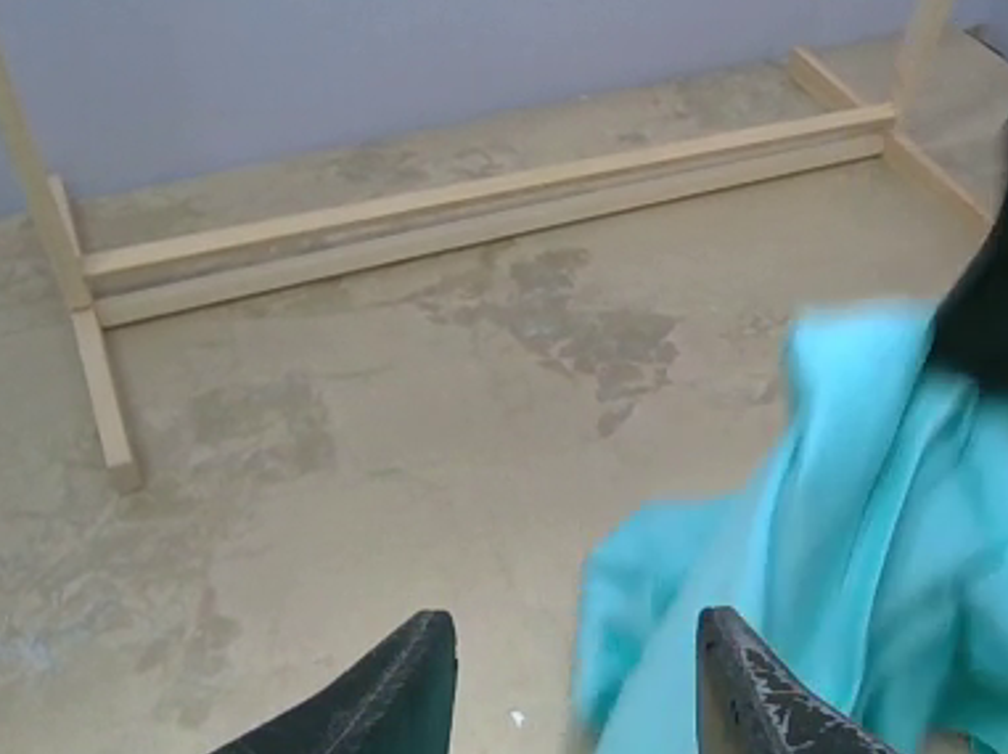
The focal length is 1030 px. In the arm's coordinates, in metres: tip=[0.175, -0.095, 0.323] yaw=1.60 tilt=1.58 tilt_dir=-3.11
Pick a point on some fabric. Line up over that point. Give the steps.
Fabric: at (969, 564)
Spot straight below the gripper: below the image
Offset right in the image ≈ 0.148 m
Offset up in the image ≈ 0.139 m
Image right, in the arm's axes = (cos(yaw), sin(yaw)) = (cos(1.60), sin(1.60)) = (-0.029, 1.000)
Image up, in the arm's axes = (-sin(yaw), cos(yaw)) = (-1.000, -0.029)
Move = offset right · image right + offset up · image up = 0.148 · (-0.029, 1.000) + 0.139 · (-1.000, -0.029) = (-0.143, 0.144) m
Target = tip + move = (0.175, -0.095) + (-0.143, 0.144) = (0.032, 0.049) m
Length of the move = √((-0.143)² + 0.144²) = 0.203 m
Lined up to begin with (within 0.02 m)? 0.203 ≥ 0.02, so no
